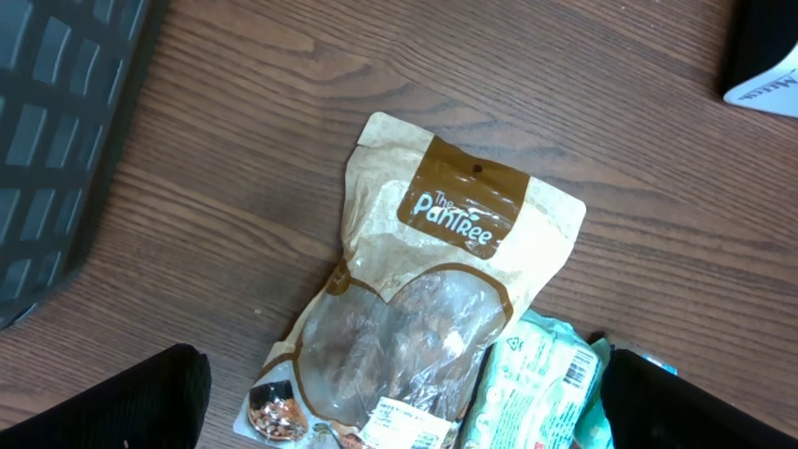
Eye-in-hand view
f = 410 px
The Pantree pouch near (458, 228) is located 16.3 centimetres from the end effector's fingertips.
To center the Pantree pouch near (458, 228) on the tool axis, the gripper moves 3.6 centimetres to the right and 4.0 centimetres down.
